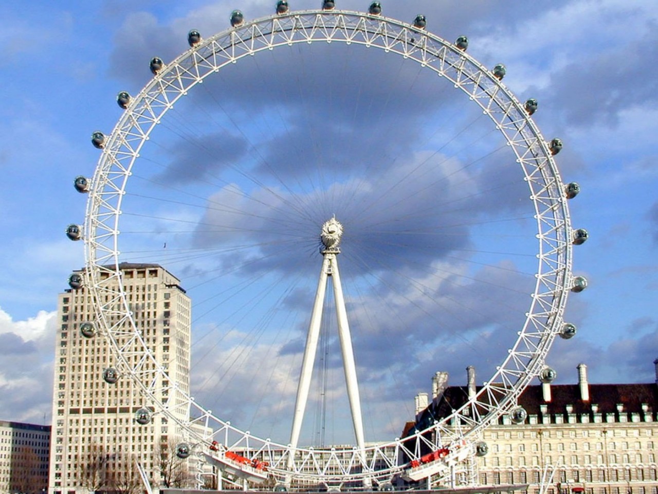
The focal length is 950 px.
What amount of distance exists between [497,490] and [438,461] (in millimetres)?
6334

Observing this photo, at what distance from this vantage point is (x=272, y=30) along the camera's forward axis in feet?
236

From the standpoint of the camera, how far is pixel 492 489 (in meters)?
71.9

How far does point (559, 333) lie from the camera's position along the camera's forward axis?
69.6 metres

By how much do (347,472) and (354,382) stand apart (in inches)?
255

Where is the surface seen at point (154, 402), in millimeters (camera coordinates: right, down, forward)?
(-12399, 11011, 67438)

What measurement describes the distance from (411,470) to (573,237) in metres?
21.0

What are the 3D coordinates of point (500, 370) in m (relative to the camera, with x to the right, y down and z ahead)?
(12.50, 8.97, 69.19)

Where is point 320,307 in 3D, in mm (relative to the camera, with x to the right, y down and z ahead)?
(-629, 4516, 70375)

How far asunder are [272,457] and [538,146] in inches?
1207

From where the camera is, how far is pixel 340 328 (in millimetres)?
70125

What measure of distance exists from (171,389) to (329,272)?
14940 millimetres

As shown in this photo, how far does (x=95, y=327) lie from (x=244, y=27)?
2495 cm

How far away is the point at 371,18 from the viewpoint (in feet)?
238

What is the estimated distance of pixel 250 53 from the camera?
71500 mm

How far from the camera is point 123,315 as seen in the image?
69.9 meters

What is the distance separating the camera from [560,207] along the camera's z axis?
72.0 metres

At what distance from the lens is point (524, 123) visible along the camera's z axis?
72.2m
